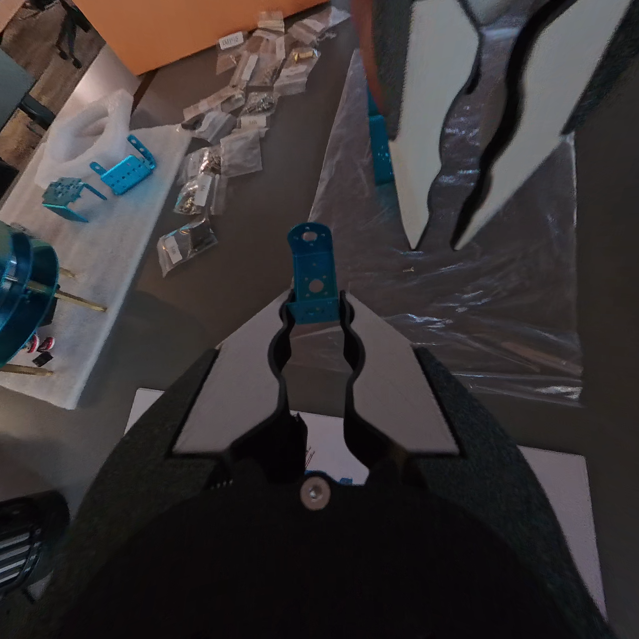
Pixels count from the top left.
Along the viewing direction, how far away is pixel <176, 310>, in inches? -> 9.0 inches
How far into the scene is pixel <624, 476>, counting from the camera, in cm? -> 12.4 centimeters
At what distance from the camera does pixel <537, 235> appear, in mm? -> 167 millimeters
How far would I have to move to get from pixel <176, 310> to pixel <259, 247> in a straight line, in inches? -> 3.5 inches
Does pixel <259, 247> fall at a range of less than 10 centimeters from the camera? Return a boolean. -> false
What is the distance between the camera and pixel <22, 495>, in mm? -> 214 millimeters
